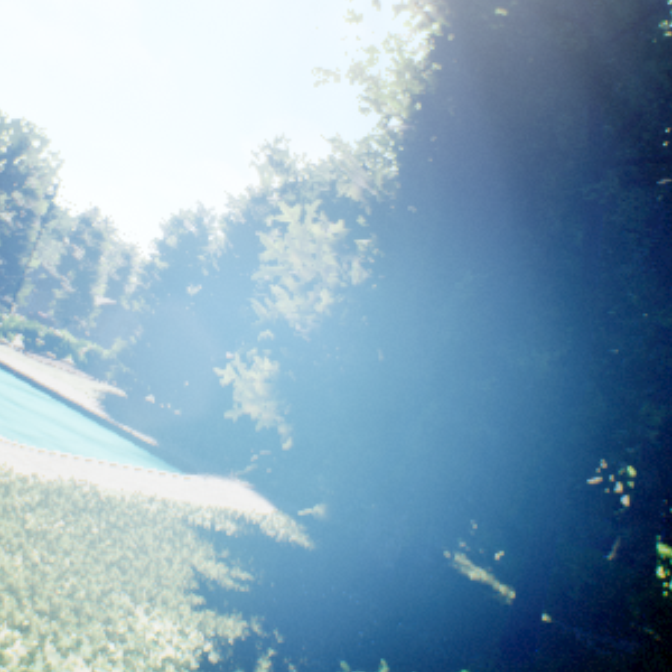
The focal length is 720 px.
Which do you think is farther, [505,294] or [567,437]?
[505,294]

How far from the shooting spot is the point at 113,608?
10699mm

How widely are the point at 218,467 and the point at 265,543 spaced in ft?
32.5

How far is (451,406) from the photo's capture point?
17274 millimetres

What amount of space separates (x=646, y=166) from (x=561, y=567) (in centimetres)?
1027

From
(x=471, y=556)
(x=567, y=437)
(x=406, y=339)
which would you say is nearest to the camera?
(x=567, y=437)

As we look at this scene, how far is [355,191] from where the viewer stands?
21695mm

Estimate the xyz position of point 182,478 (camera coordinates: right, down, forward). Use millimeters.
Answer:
(-4932, 4396, 22954)

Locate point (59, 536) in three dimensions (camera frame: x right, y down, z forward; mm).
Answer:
(-4915, 3510, 12622)

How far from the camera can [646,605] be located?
2785cm

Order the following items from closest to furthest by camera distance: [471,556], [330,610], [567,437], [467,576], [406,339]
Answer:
[330,610], [567,437], [406,339], [467,576], [471,556]

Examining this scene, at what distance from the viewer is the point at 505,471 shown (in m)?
17.8

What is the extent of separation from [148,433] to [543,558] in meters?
17.2

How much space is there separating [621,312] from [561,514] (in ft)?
15.7

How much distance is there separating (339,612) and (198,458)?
46.2 feet

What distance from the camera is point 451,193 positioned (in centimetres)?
1852

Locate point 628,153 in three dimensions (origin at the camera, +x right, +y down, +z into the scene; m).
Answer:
(7.54, -4.95, 20.15)

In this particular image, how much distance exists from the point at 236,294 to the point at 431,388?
22.9 metres

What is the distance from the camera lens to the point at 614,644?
24028mm

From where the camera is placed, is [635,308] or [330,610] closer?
[330,610]

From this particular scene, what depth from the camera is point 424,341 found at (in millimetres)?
19442

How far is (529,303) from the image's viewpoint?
717 inches
